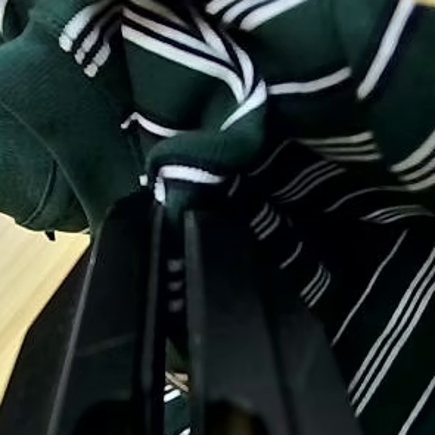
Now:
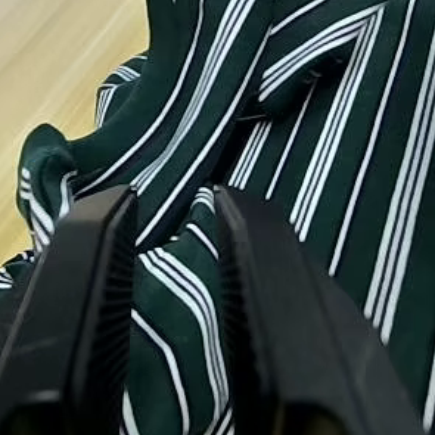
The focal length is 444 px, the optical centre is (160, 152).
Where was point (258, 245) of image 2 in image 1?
on the gripper
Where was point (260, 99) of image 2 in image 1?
moved
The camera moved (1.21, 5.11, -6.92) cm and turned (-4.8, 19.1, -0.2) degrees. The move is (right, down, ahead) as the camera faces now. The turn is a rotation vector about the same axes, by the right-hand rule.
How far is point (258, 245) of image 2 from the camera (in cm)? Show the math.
Match in image 1: it moves with the camera, so can't triangulate
Depth ≈ 7.0 cm
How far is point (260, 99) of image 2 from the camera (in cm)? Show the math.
Match in image 1: it moved, so can't triangulate
Depth ≈ 21.5 cm
